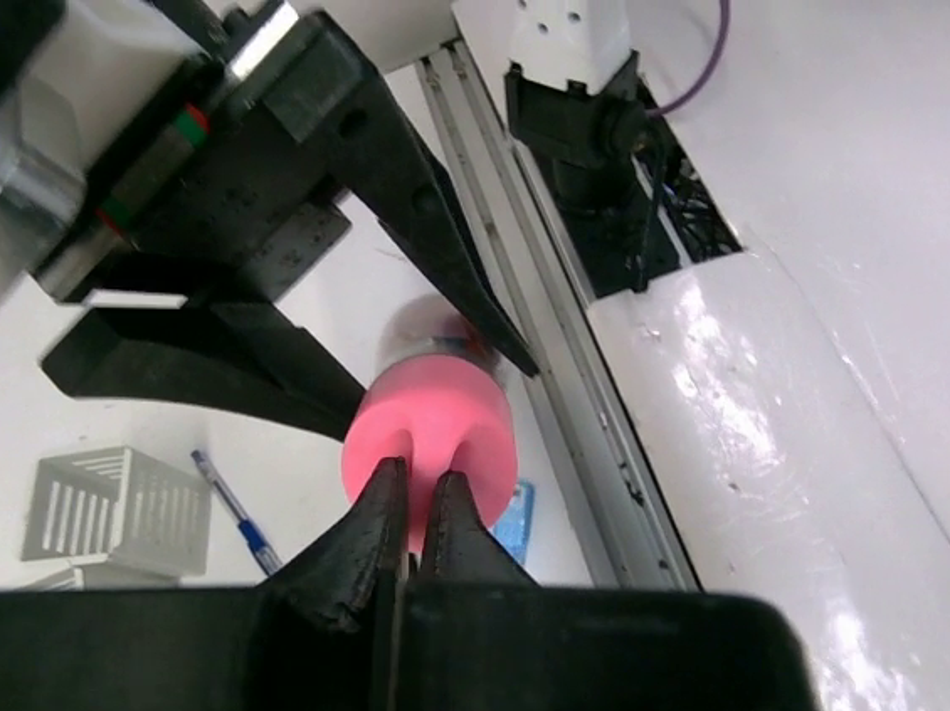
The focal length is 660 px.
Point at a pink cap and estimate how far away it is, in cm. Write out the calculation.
Position in the image: (436, 412)
Edges: (369, 393), (503, 508)
Apparent size = √((503 - 369)² + (508 - 393)²) = 177 px
Actual size ≈ 4.1 cm
Distance from the camera = focal length × actual size / apparent size = 660 × 4.1 / 177 = 15.3 cm
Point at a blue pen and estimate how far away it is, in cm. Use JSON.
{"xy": [259, 547], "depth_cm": 51.2}
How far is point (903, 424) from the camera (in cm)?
43.3
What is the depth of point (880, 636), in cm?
39.1
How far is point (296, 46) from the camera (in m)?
0.125
